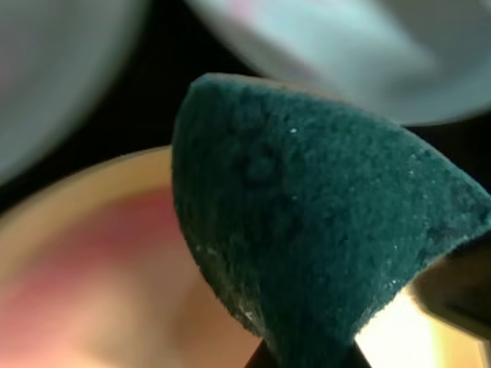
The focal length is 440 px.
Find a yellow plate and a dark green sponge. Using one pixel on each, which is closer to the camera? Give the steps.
Yellow plate: at (72, 352), depth ~ 13.2 cm
Dark green sponge: at (304, 216), depth ~ 7.8 cm
Depths: 7.8 < 13.2
Closer to the camera: dark green sponge
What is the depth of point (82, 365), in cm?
13.3
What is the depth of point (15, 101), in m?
0.125
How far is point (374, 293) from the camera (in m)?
0.081
